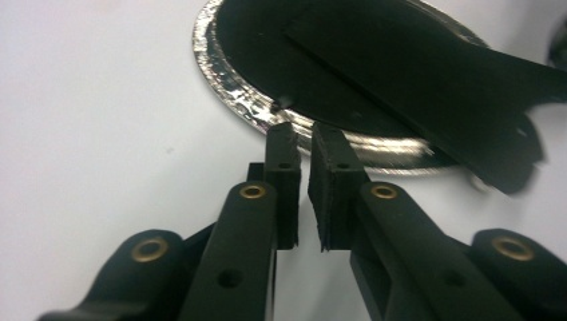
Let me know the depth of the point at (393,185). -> Approx. 7.8 cm.
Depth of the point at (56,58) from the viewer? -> Approx. 17.3 cm.
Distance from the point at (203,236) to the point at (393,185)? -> Approx. 5.0 cm.
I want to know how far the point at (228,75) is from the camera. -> Approx. 15.0 cm.
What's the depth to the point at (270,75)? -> Approx. 14.3 cm.
